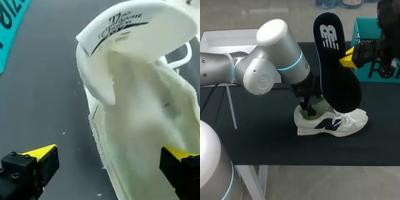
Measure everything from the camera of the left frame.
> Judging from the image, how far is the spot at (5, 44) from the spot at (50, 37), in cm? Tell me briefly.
The distance of the spot at (5, 44) from the spot at (50, 37) is about 12.1 cm.
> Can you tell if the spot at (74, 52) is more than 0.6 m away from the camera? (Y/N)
N
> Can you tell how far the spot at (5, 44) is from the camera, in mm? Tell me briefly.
The spot at (5, 44) lies at roughly 271 mm from the camera.
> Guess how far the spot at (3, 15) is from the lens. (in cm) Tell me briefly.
The spot at (3, 15) sits 24.8 cm from the camera.
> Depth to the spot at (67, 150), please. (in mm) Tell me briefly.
The spot at (67, 150) lies at roughly 186 mm from the camera.
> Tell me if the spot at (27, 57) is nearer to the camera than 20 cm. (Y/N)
N
